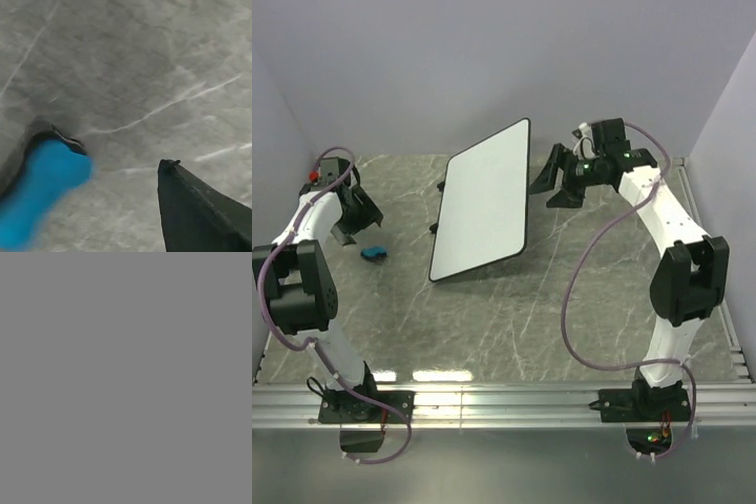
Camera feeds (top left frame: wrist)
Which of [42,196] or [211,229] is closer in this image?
[211,229]

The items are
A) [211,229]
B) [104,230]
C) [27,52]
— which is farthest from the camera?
[104,230]

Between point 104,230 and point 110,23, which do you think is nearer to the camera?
point 110,23

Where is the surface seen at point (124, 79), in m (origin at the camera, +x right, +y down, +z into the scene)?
(-0.001, -0.025, 0.219)

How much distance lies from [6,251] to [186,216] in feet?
0.58

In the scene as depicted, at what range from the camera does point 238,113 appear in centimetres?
24.6

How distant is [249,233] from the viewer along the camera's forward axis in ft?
0.28

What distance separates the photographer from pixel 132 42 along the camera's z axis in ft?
0.69

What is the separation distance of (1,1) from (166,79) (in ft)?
0.32

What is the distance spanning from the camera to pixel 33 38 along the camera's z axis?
19.7cm

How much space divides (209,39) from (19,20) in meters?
0.10

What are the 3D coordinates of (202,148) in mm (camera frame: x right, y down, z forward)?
(46, 13, 251)

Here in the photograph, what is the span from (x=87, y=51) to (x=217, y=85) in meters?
0.08

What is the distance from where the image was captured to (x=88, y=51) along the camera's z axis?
0.21 m

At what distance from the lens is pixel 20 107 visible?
0.21 metres

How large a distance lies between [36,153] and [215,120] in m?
0.11

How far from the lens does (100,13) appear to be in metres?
0.20

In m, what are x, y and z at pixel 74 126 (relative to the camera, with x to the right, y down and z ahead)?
(-0.029, 0.000, 0.224)

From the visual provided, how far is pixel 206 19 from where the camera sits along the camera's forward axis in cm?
21.5

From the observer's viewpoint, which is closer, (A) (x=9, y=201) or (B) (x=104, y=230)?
(A) (x=9, y=201)

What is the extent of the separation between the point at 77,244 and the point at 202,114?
0.379ft

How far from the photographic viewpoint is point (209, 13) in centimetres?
21.4

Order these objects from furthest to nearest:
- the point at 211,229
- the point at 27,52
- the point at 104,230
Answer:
the point at 104,230 > the point at 27,52 > the point at 211,229
